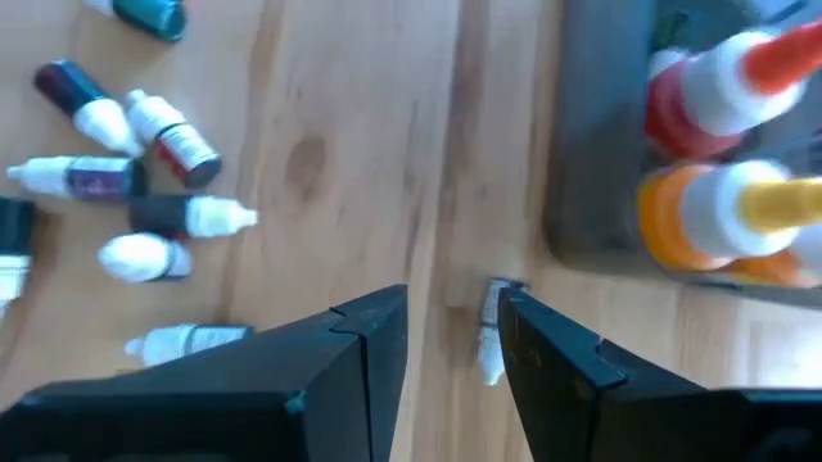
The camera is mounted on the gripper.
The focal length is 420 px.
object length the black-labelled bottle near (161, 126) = 0.05 meters
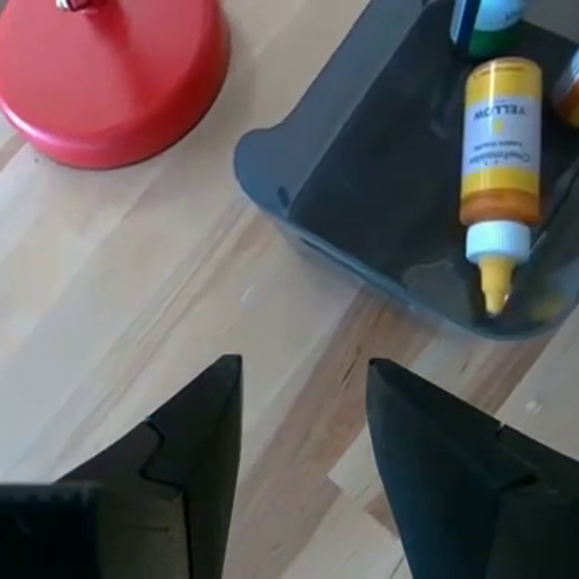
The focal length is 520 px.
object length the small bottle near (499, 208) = 0.12 meters
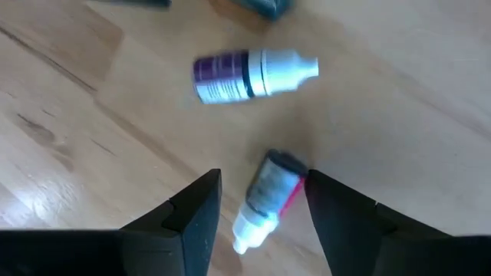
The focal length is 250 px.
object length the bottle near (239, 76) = 0.04 meters
